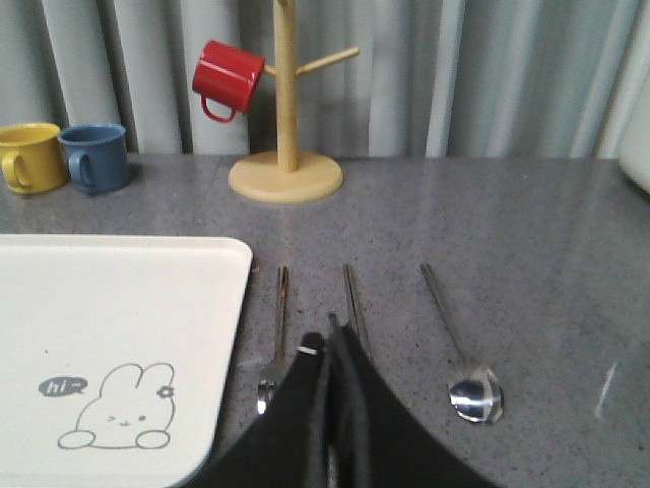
If the spoon @ (x=474, y=390) tows the silver fork @ (x=271, y=373) behind it, which way is the pair heading in the image, left or right?
Answer:
right
If the arm is centered on the silver fork @ (x=271, y=373) and needs to be centered on the spoon @ (x=474, y=390), does it move right or left in the camera view?
Answer:
right
